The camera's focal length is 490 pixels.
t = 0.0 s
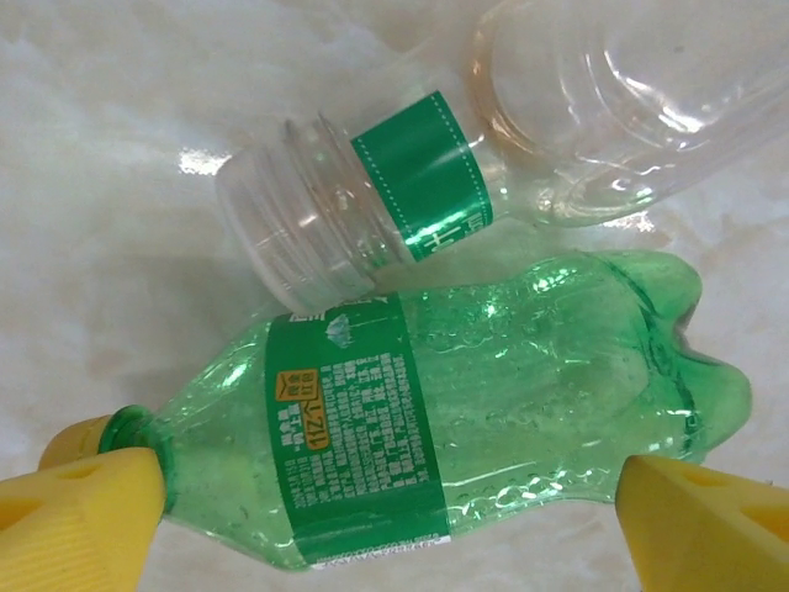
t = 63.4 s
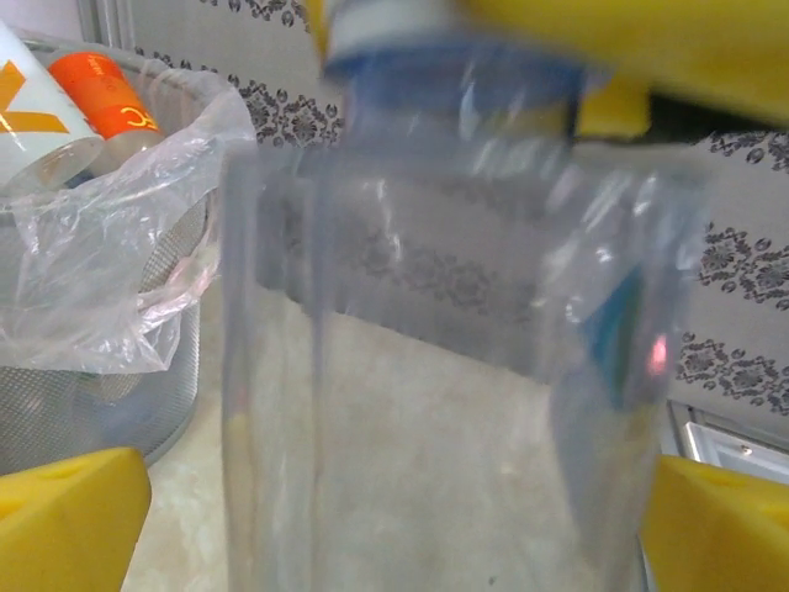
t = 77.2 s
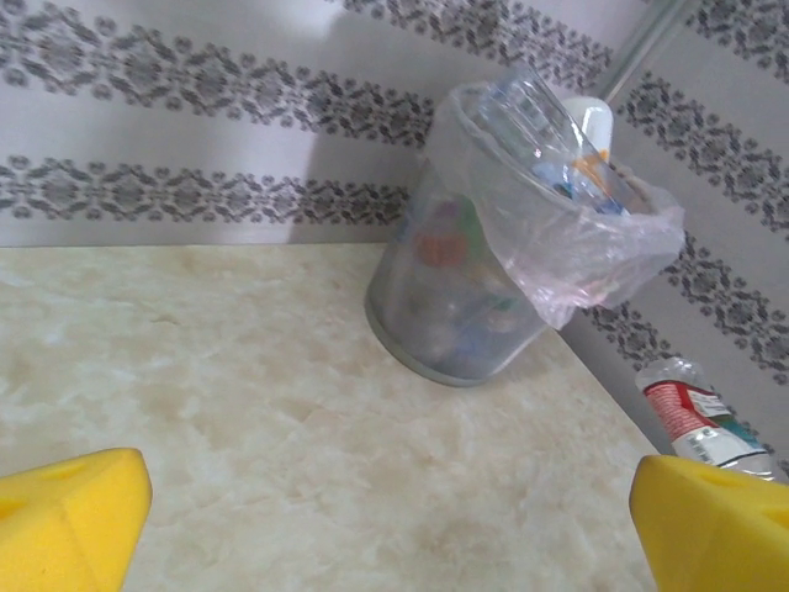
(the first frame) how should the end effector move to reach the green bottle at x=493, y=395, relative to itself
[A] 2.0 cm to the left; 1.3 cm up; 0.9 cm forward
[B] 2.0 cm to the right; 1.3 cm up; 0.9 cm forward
B

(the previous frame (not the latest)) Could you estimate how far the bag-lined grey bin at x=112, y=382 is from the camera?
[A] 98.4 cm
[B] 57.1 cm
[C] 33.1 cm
C

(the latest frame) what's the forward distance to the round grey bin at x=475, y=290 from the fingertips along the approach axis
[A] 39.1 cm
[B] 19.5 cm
A

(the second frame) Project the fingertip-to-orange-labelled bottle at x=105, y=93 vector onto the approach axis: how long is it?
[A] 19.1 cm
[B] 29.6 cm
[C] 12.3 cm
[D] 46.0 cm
B

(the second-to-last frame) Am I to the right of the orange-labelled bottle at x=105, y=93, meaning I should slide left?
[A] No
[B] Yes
B

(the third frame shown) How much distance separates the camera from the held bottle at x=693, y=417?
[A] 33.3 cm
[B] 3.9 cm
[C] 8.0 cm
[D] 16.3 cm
A

